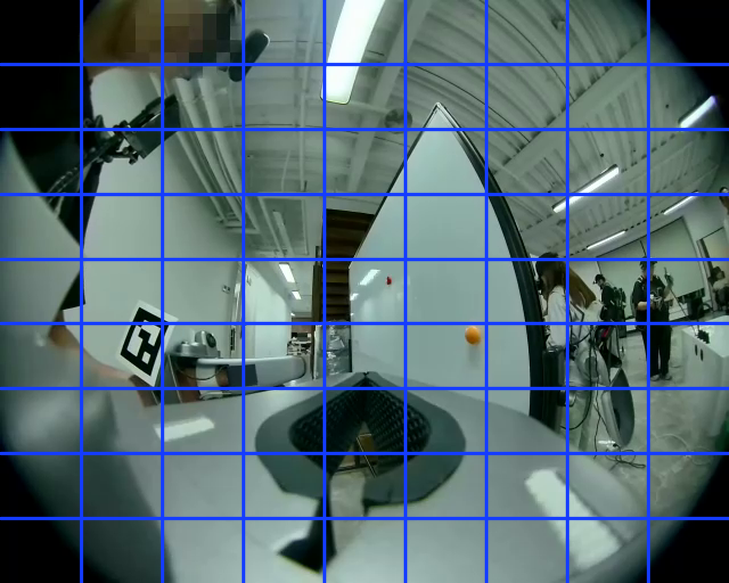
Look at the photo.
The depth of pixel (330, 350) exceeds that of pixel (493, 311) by 7 feet.
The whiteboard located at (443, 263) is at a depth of 1 foot.
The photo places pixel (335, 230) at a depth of 8 feet.
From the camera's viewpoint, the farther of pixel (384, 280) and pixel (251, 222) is pixel (251, 222).
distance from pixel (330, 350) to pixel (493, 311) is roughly 8 feet
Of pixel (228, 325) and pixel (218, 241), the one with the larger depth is pixel (228, 325).
